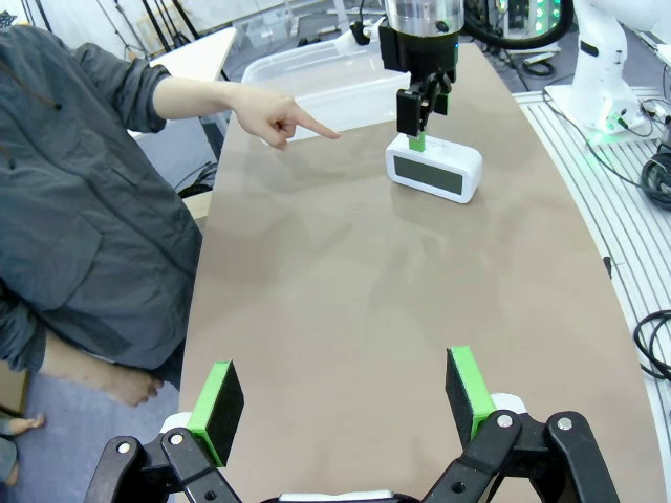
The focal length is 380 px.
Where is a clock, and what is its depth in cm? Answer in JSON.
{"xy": [446, 170], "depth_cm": 50.1}
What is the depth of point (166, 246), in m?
0.595
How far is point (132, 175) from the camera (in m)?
0.534
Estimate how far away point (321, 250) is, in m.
0.550
